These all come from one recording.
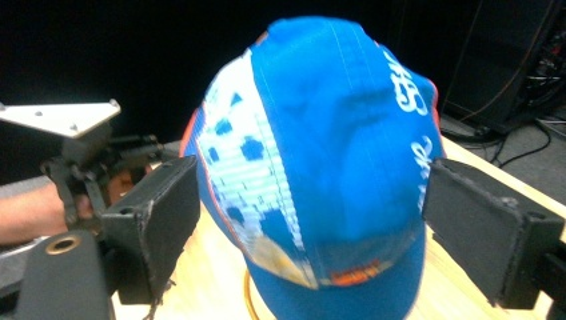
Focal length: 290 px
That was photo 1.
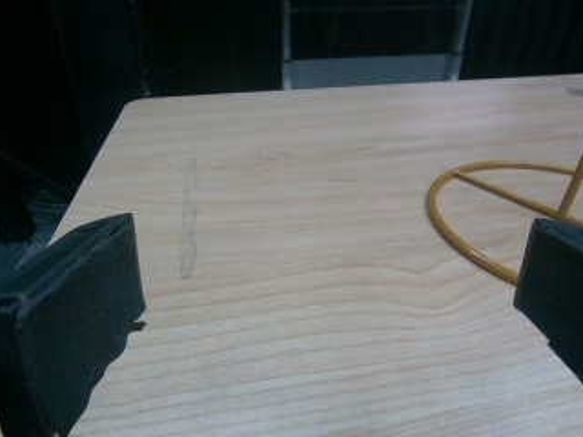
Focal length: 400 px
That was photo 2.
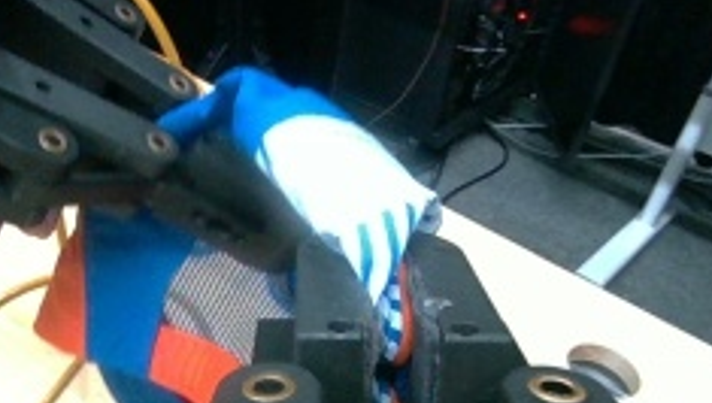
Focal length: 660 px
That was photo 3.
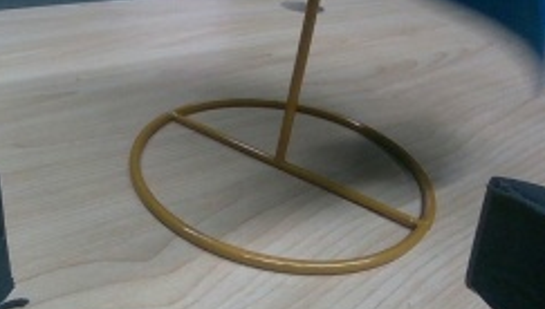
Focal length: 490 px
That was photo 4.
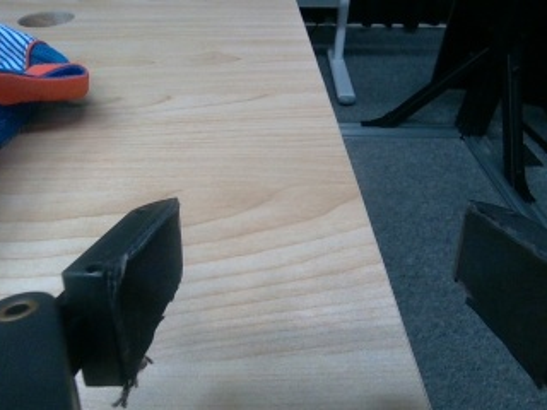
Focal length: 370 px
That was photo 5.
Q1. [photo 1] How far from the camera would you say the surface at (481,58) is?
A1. Its depth is about 1.200 m.

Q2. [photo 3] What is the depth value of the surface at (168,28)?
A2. The camera is 1.578 m from the surface at (168,28).

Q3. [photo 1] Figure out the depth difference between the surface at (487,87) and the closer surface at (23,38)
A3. I'd say 0.456 m.

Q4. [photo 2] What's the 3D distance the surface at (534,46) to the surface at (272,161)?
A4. Estimated: 2.525 m.

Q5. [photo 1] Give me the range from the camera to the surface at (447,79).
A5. 1.261 m or so.

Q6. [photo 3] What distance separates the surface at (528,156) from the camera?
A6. The surface at (528,156) sits about 2.052 m away.

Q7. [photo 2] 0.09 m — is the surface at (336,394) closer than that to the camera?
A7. no

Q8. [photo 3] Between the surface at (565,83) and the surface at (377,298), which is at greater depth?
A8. The surface at (565,83), by depth.

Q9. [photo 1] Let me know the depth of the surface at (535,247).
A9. I'd estimate 0.061 m.

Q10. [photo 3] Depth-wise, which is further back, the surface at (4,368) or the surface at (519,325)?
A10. The surface at (519,325), I'd say.

